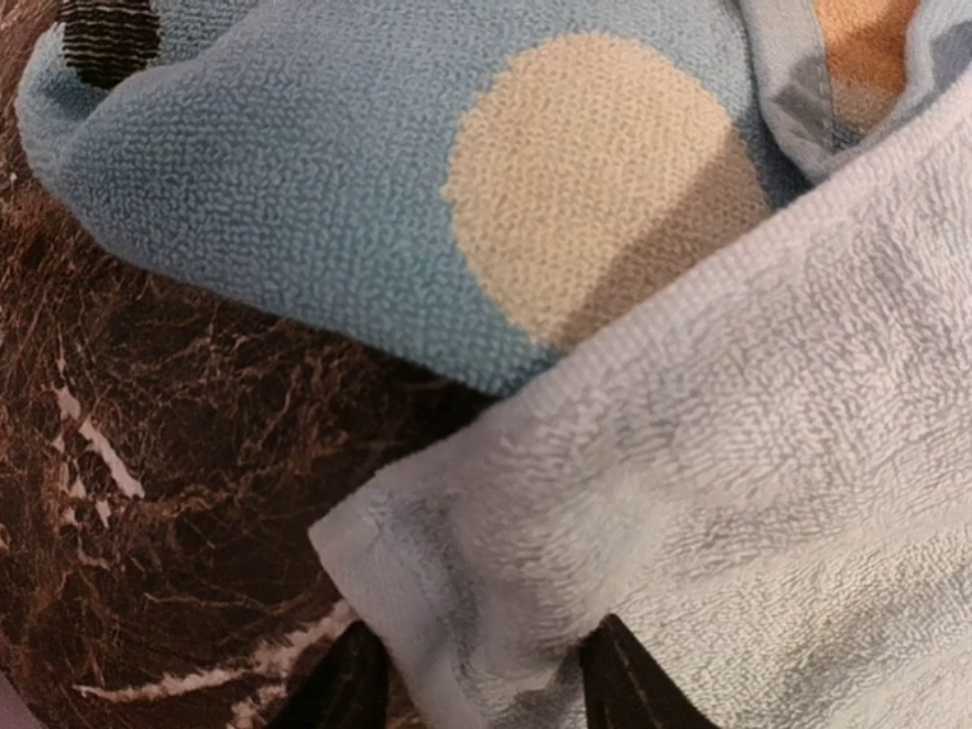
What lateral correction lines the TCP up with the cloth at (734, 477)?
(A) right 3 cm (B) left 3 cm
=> A
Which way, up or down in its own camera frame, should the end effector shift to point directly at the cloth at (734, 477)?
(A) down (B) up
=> B
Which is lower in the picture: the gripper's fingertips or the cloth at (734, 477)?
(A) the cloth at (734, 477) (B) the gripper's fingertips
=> B
